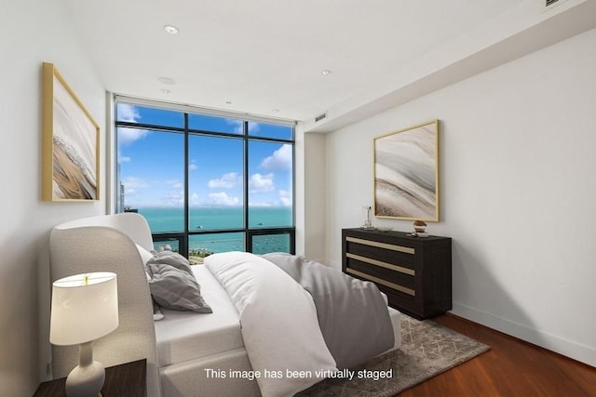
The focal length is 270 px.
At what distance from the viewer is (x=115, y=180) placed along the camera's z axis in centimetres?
367

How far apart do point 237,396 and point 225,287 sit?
2.34ft

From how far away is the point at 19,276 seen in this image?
1.23 metres

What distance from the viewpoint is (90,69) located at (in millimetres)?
2670

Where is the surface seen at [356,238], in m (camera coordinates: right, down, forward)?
(0.78, 0.54, 3.67)

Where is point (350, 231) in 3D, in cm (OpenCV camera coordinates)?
(73, 45, 379)

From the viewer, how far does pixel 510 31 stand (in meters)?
2.04

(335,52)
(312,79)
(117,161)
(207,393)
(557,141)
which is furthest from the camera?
(117,161)

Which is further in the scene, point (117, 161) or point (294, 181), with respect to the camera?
point (294, 181)

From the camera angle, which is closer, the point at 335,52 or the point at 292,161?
the point at 335,52

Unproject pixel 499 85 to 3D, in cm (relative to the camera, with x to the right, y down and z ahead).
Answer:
(184, -104, 249)

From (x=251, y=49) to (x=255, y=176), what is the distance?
8.27ft

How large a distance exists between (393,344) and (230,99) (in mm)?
3466

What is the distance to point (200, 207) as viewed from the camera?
175 inches

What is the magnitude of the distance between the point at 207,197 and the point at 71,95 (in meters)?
2.77

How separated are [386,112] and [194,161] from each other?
9.95 ft

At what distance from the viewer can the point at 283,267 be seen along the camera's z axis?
2.33 meters

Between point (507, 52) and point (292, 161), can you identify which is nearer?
point (507, 52)

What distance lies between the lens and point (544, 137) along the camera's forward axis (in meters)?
2.21

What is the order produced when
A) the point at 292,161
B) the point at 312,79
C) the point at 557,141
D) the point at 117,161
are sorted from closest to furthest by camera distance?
the point at 557,141
the point at 312,79
the point at 117,161
the point at 292,161

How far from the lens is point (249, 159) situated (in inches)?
188

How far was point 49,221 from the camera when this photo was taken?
1571 millimetres

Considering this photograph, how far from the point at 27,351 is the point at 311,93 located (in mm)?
3470
